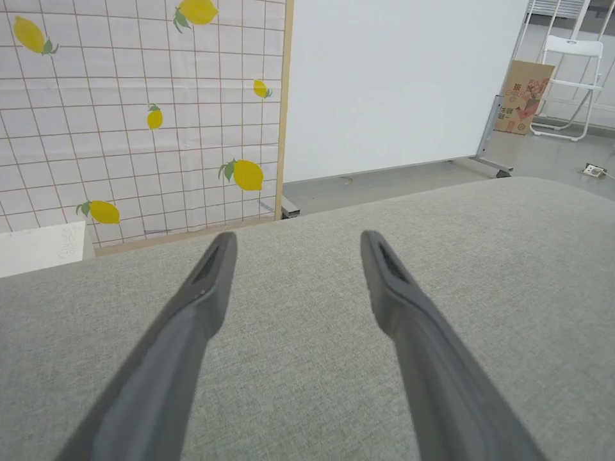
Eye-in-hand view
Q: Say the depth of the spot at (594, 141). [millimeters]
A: 2339 mm
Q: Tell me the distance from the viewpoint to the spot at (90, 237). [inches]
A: 25.8 in
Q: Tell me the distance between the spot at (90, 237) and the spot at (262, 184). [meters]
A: 0.424 m
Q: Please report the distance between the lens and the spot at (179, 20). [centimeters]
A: 56.2 cm
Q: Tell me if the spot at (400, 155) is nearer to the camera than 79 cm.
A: nope
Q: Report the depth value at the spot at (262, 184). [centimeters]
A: 83.9 cm
